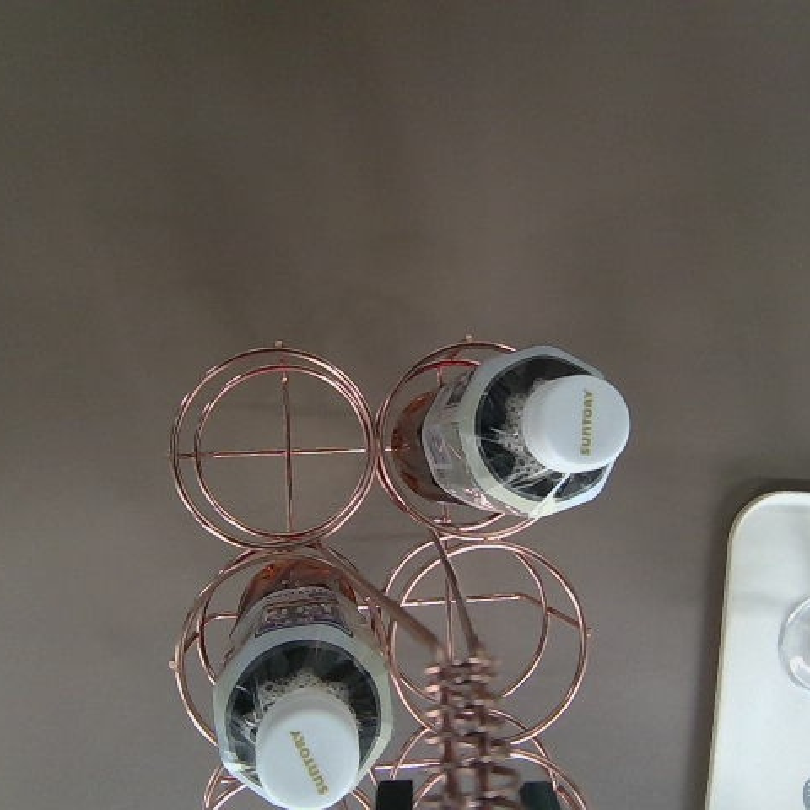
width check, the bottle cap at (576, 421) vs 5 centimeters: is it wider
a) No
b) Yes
a) No

